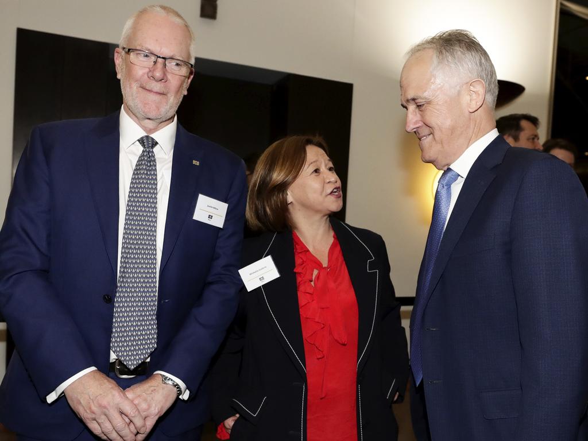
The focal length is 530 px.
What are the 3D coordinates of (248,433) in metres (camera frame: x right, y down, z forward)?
(-0.18, 0.84, 2.08)

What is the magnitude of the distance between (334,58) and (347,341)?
3.09 meters

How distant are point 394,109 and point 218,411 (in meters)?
3.48

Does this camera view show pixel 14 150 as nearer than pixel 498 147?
No

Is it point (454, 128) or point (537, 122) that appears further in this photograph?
point (537, 122)

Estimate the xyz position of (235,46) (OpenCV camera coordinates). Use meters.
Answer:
(-0.46, -1.39, 4.20)

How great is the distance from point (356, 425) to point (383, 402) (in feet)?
0.48

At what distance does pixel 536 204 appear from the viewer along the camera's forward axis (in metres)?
1.27

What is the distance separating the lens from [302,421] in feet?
6.73

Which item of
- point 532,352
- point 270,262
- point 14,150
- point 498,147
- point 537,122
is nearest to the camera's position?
point 532,352

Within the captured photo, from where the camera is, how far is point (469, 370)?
4.56ft

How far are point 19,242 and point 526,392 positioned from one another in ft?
4.86

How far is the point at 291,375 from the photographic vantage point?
209 cm

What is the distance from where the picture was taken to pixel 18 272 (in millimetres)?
1580

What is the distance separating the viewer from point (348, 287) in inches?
88.7

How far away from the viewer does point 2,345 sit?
3721 mm

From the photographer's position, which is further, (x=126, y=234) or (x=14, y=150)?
(x=14, y=150)

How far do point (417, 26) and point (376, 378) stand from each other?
12.6 ft

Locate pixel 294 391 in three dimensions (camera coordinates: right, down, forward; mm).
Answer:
(1, 672, 2074)

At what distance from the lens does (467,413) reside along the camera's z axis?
1.39 meters

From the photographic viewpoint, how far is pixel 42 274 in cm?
163

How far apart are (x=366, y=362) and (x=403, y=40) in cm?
364

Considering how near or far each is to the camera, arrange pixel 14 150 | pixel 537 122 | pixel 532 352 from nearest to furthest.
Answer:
pixel 532 352 → pixel 14 150 → pixel 537 122
